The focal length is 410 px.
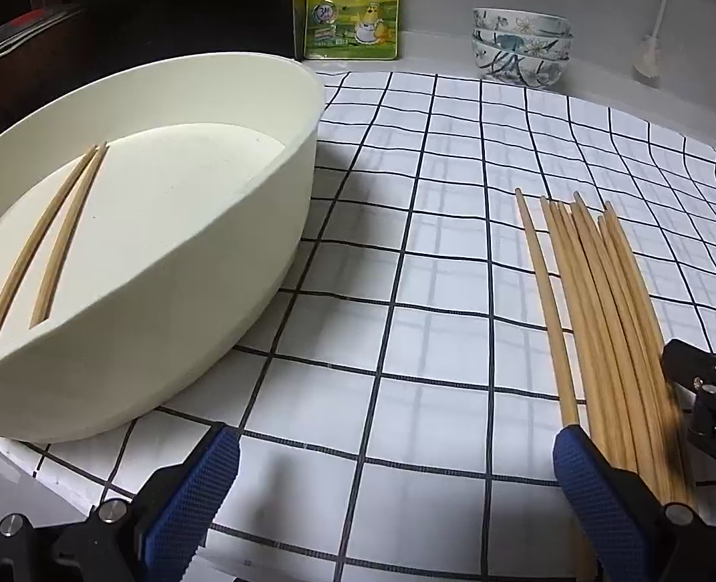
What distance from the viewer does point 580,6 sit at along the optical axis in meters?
0.387

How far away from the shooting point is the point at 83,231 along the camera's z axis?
20.3 centimetres

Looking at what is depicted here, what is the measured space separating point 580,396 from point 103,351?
0.181m

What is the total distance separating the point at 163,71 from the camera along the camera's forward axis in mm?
263

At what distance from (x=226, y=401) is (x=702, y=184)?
18.12 inches

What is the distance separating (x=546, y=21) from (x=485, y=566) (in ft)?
1.488

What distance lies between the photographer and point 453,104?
0.357m

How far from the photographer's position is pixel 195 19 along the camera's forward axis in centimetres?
44.5

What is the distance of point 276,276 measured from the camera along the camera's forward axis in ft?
0.561

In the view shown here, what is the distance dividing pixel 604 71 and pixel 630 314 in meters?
0.454

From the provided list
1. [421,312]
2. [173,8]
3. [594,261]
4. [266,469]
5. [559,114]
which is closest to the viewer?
[266,469]

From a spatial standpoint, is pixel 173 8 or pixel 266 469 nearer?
pixel 266 469

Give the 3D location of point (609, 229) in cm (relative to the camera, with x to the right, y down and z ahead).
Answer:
(16.7, -4.4, 23.5)

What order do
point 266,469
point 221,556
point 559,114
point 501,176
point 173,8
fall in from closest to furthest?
point 221,556, point 266,469, point 501,176, point 559,114, point 173,8

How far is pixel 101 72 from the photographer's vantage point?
0.515 meters

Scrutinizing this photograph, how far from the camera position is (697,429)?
0.096 metres

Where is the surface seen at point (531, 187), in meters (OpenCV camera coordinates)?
(0.123, -0.076, 0.268)

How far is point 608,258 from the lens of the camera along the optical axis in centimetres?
21.2

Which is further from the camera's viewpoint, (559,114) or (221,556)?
(559,114)

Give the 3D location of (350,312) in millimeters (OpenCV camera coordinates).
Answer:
(-3, 10, 189)

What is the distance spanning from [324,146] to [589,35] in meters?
0.424

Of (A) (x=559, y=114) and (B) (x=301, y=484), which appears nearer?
(B) (x=301, y=484)

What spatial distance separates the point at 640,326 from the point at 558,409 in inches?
3.07
